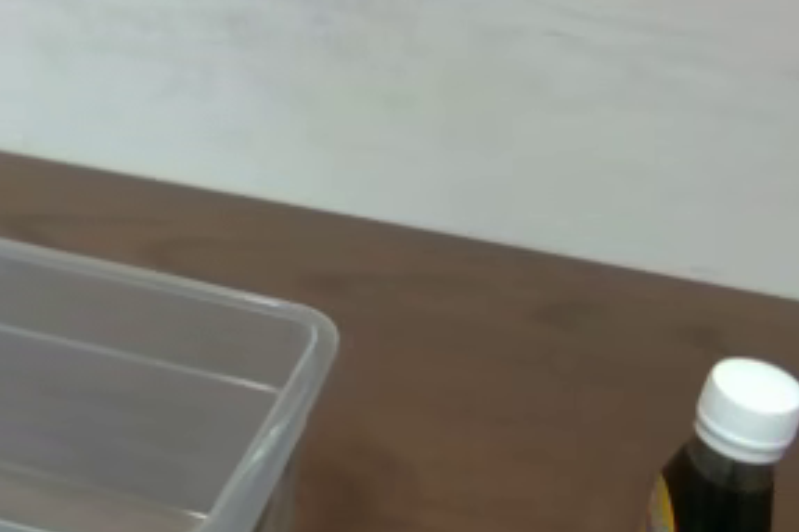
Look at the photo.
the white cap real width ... 0.029 meters.
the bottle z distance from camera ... 0.287 meters.
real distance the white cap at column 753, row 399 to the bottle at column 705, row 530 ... 0.047 meters.
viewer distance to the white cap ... 0.270 meters.
